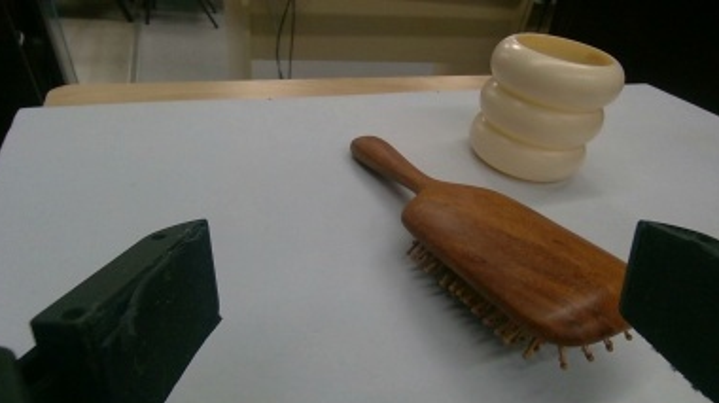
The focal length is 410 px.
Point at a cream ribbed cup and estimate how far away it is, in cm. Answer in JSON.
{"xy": [557, 80], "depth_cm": 29.8}
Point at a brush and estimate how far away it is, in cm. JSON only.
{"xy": [534, 279], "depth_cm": 18.3}
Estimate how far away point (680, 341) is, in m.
0.081
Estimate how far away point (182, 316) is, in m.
0.077
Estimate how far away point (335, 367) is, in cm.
19.3
